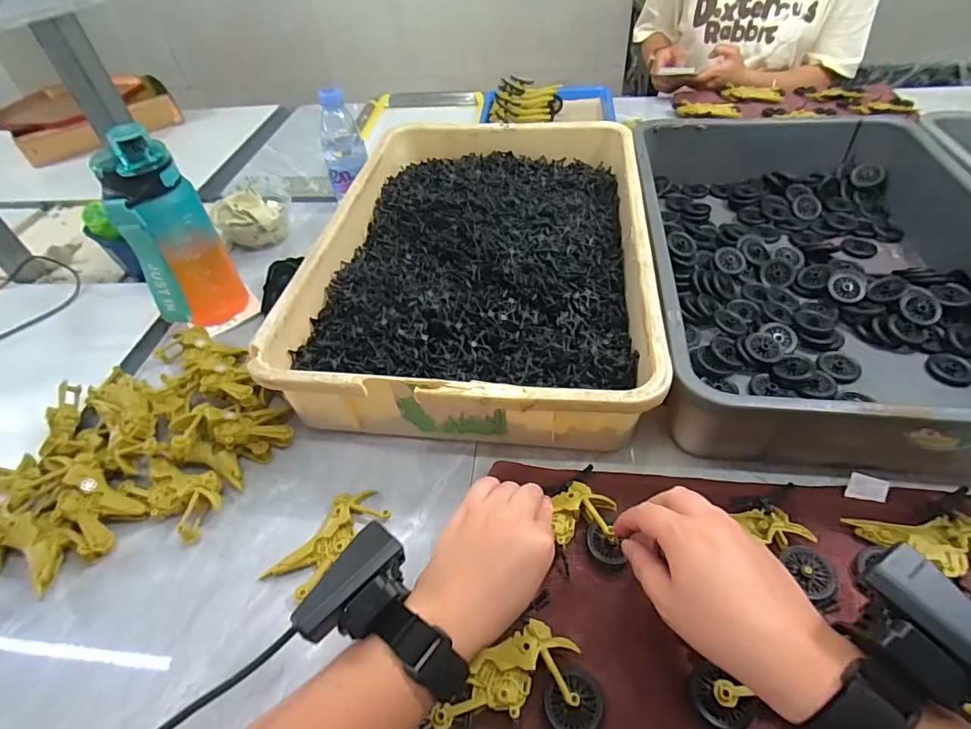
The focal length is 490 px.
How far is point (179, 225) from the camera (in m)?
0.503
